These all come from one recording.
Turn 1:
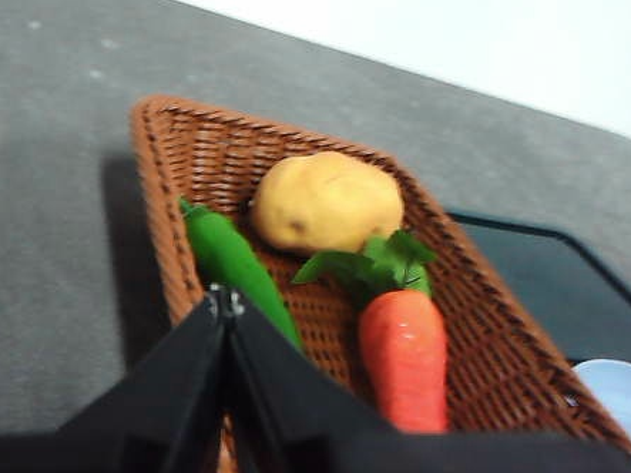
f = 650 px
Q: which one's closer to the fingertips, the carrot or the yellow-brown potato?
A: The carrot
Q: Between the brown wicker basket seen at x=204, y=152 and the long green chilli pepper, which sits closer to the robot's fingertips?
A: The long green chilli pepper
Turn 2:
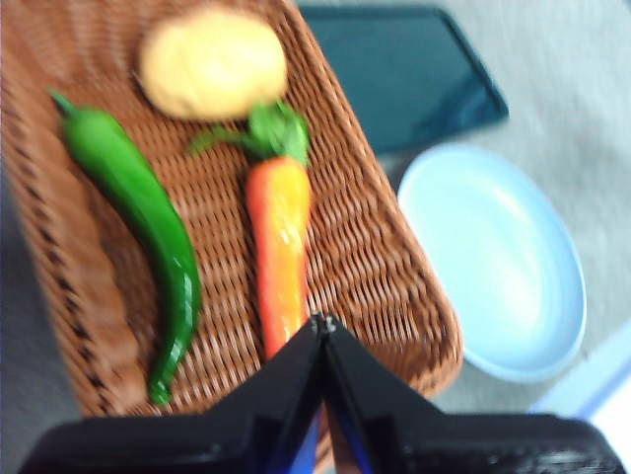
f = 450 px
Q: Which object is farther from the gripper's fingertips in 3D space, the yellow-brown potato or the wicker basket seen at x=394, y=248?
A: The yellow-brown potato
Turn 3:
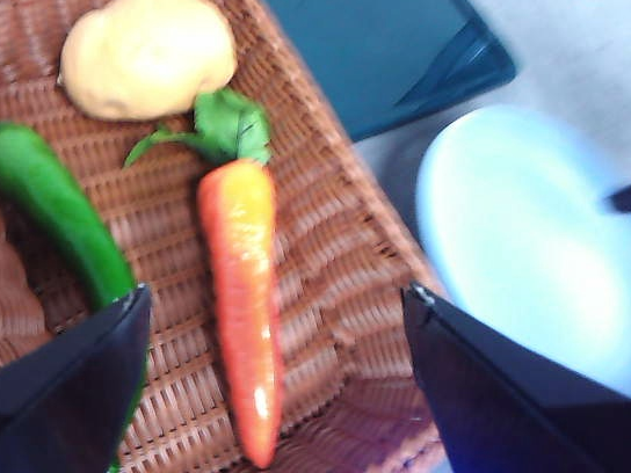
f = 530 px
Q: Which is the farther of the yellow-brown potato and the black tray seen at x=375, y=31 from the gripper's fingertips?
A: The black tray
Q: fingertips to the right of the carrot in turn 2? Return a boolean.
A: True
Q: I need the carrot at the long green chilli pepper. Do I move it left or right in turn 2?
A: Left
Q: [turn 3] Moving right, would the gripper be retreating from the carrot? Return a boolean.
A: True
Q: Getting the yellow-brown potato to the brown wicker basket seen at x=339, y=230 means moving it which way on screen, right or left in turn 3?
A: Right
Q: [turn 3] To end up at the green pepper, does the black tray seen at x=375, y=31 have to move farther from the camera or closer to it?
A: Closer
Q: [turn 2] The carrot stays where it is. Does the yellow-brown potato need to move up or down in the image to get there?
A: Down
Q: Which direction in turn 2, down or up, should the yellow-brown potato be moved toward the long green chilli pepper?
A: Down
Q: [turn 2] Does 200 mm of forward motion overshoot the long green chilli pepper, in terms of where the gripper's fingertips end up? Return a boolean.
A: True
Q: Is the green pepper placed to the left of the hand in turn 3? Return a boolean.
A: True
